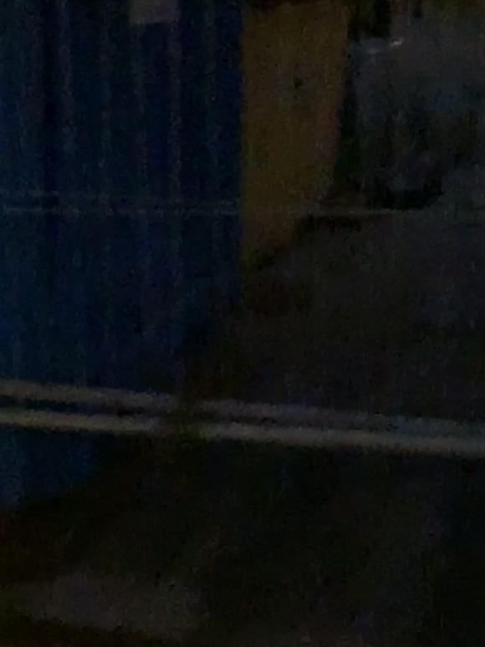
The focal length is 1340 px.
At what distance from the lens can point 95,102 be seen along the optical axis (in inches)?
83.8

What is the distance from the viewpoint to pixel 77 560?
2081mm

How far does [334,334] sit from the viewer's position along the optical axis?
10.4ft

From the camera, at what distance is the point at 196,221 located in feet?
9.41

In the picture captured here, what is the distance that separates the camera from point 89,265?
85.5 inches

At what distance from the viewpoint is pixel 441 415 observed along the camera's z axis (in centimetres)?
286

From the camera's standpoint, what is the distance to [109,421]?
1922 mm

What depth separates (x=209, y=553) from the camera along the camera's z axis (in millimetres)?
2111

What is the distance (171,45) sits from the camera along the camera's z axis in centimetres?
264
